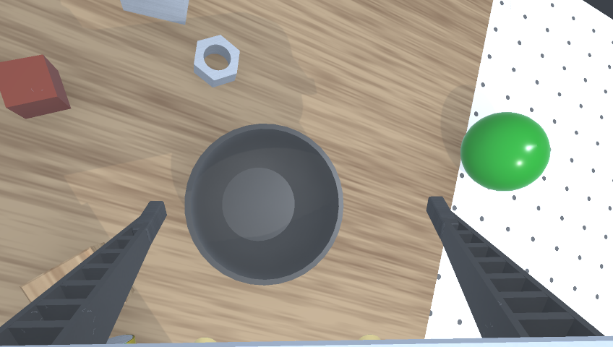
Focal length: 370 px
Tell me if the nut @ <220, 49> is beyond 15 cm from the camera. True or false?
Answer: True
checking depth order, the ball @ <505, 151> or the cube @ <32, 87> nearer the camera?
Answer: The cube
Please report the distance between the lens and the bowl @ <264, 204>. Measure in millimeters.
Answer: Around 232 mm
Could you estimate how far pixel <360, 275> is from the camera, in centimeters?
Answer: Around 25.1 cm
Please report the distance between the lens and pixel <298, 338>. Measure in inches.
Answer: Around 9.2 in
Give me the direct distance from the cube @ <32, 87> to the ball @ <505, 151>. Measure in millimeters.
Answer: Around 274 mm
